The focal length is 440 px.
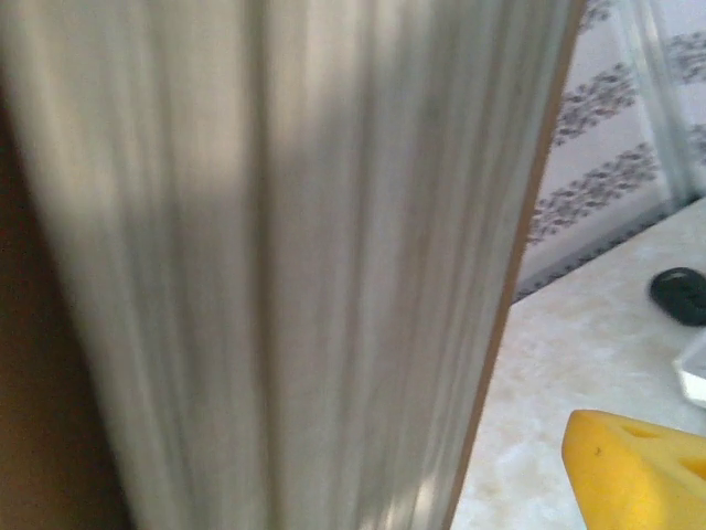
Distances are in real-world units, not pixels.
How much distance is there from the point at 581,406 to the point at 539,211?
35.0 cm

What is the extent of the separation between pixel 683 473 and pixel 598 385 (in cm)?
48.7

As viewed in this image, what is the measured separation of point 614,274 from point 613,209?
0.16 meters

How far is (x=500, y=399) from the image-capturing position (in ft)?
1.79

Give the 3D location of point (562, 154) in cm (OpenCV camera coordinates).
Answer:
(33.1, -18.3, 68.3)

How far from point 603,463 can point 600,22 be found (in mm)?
731

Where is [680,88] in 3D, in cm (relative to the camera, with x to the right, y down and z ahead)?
(47.8, -26.4, 62.8)

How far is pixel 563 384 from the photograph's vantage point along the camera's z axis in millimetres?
512

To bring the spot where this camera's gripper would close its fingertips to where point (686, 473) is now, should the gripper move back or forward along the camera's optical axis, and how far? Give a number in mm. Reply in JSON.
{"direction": "back", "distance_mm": 28}

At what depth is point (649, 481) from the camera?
0.07 m

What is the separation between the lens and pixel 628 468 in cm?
7.4

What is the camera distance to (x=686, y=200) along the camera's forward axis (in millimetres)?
697

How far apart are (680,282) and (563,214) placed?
0.24 m

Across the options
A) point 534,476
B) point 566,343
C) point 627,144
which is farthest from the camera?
point 627,144

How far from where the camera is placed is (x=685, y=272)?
515mm

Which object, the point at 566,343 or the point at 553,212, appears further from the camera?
the point at 553,212

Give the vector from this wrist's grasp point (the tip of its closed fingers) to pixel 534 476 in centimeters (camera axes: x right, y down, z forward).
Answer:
(18.3, 17.5, 34.4)

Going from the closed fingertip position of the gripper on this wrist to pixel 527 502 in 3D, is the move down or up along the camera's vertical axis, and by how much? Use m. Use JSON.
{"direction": "down", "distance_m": 0.192}

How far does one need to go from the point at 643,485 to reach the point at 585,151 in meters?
0.73

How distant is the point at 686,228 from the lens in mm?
624

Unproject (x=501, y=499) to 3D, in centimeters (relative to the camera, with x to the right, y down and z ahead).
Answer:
(15.0, 23.2, 43.5)

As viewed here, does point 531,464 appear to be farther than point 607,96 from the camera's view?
No

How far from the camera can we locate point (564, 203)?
71.3 centimetres

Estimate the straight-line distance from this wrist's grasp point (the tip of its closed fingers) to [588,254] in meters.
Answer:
0.74

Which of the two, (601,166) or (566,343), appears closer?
(566,343)

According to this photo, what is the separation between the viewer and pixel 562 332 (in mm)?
583

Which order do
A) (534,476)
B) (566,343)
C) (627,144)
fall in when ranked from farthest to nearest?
(627,144), (566,343), (534,476)
